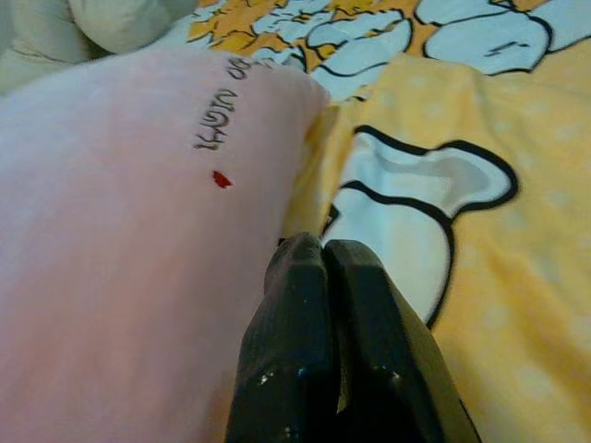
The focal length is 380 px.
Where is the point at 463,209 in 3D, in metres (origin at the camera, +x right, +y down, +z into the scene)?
(0.085, -0.005, 0.190)

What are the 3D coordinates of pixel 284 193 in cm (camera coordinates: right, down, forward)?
(-0.7, -1.6, 23.5)

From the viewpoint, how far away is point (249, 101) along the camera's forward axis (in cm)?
24.0

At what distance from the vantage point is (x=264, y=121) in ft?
0.791

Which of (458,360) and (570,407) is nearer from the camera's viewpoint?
(570,407)

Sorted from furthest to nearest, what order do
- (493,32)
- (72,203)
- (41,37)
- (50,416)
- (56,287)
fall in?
1. (41,37)
2. (493,32)
3. (72,203)
4. (56,287)
5. (50,416)

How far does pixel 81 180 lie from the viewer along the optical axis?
0.569 ft

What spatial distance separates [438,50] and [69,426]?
43.2cm

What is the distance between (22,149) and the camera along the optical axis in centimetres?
19.4

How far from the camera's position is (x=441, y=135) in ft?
0.745

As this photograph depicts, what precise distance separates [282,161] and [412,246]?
9.8cm

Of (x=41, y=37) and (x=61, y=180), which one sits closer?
(x=61, y=180)

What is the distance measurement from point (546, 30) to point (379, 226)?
295 mm

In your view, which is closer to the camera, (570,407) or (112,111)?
(570,407)

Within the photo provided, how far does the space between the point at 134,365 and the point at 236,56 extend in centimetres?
21.5

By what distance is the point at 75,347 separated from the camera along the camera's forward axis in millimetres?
131

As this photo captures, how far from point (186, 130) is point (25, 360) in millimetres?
126

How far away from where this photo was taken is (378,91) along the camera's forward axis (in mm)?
262

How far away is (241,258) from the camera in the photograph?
0.602 feet

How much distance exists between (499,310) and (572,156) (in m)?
0.091

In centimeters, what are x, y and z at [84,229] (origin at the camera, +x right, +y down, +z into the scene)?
(-8.8, 0.4, 15.7)

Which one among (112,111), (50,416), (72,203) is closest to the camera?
(50,416)

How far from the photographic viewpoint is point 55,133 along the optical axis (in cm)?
20.2
